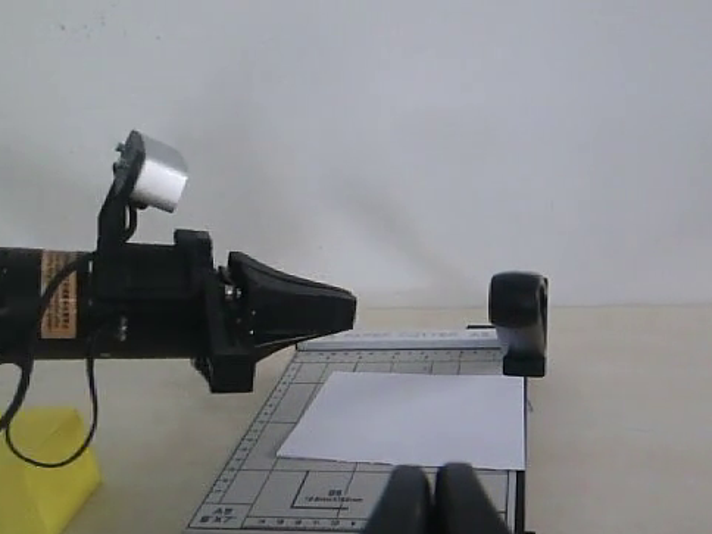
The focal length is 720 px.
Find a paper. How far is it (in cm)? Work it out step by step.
Position in the image: (367, 418)
Edges: (303, 416), (523, 423)
Apparent size = sqrt((523 - 303)^2 + (423 - 416)^2) = 220 px
Actual size: about 14.4 cm
Distance = focal length * actual size / apparent size = 720 * 14.4 / 220 = 47.1 cm
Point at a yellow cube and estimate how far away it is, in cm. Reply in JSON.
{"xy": [19, 503], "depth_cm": 42.9}
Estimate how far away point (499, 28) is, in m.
0.590
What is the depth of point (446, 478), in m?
0.111
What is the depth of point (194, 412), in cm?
56.6
